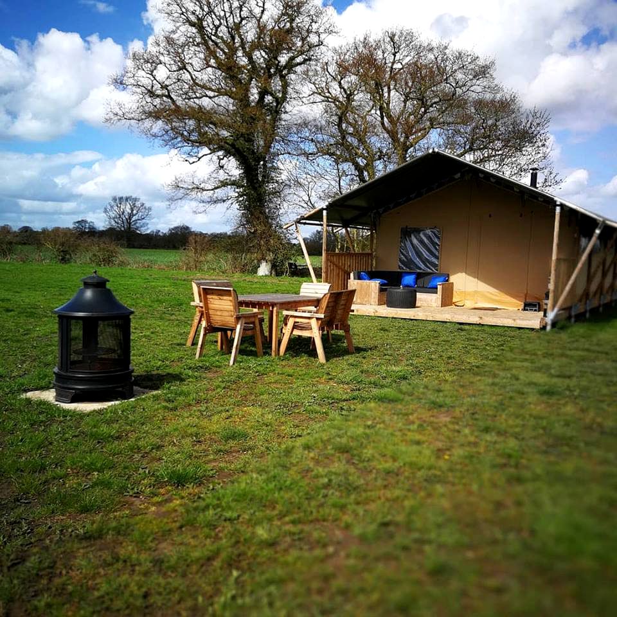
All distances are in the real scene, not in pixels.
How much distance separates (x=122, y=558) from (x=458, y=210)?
541 inches

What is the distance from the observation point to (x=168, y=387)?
257 inches

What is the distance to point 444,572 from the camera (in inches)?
45.0

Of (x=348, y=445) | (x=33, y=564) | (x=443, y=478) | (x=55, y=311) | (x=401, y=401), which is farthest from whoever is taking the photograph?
(x=55, y=311)

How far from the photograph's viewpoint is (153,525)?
137 inches

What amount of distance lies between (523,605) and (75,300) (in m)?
5.55

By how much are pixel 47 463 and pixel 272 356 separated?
4202mm

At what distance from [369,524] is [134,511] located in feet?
8.43

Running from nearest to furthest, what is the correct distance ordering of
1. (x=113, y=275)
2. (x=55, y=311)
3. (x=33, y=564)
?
(x=33, y=564) < (x=55, y=311) < (x=113, y=275)

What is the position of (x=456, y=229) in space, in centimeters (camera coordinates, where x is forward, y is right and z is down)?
(1548, 385, -207)

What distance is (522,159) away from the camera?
80.1ft

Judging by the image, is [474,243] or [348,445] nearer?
[348,445]

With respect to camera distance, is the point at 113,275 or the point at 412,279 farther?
the point at 113,275

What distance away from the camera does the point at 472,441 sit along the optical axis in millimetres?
1599

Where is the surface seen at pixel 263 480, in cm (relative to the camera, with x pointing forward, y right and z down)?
(374, -29, 108)

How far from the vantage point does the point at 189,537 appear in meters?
3.26

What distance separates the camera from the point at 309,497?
3279mm

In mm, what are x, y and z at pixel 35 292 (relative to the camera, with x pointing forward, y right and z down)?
(15836, -7296, -437)

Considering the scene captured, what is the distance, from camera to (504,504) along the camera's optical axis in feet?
4.04

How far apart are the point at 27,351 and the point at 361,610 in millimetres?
8264

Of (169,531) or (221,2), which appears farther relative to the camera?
(221,2)

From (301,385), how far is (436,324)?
6151 millimetres

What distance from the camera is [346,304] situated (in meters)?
8.70
